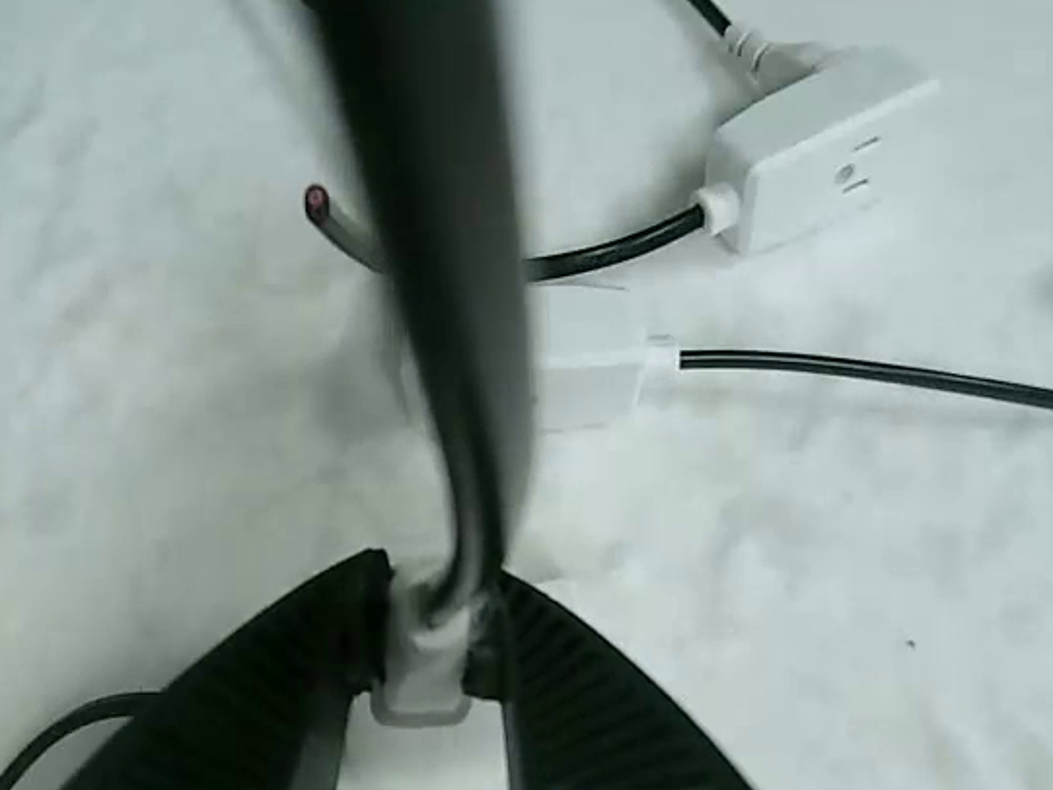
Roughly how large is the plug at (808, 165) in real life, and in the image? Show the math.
Physical span ≈ 4.4 cm
Opposite edges: (786, 240), (843, 52)
Span in pixels = sqrt((843 - 786)^2 + (240 - 52)^2) = 196 px
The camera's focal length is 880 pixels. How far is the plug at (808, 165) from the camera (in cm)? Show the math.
Depth = focal length * physical span / span in pixels = 880 * 4.4 / 196 = 19.8 cm
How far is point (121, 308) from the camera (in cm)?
22.4
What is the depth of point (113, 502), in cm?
20.2
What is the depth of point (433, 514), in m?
0.193
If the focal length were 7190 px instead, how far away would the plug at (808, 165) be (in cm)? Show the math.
Depth = focal length * physical span / span in pixels = 7190 * 4.4 / 196 = 161.4 cm
